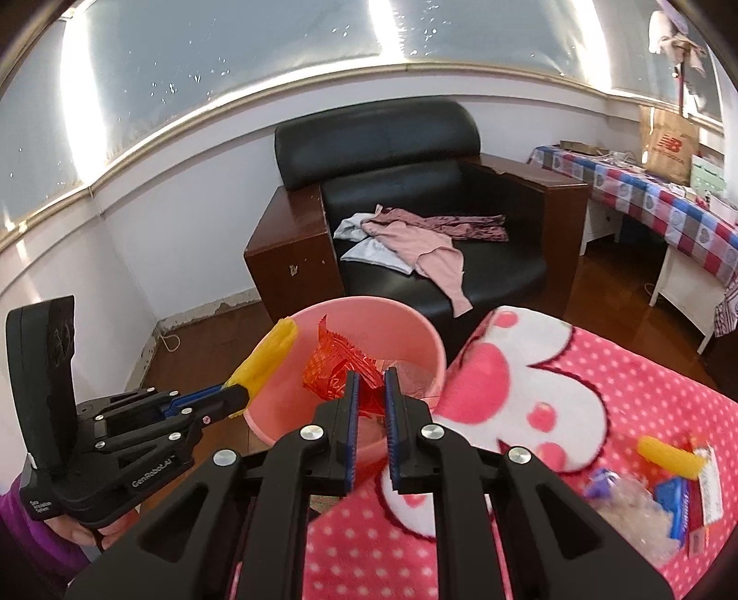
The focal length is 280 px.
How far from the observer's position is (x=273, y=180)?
1125mm

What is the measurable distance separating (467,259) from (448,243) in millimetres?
72

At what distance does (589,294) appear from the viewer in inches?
39.92

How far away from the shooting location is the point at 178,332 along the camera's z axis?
138.2 centimetres

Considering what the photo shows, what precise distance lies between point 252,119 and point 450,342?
1.119m

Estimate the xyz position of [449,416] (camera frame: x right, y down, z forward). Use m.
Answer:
(0.072, 0.103, 0.242)

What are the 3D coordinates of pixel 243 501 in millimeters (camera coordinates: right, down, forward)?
(-36, 56, 60)

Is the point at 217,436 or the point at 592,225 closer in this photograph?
the point at 217,436

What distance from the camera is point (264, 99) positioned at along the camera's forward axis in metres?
0.874

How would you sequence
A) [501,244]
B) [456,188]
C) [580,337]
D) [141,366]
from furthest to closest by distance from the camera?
[141,366], [456,188], [501,244], [580,337]

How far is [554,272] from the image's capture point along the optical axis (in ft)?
2.353

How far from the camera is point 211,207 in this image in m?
1.130

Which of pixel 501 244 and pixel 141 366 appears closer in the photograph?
pixel 501 244

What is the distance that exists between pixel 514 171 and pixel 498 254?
0.286 metres

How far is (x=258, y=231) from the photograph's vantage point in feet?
2.051

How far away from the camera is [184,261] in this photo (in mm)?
1245

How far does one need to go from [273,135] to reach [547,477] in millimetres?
1304
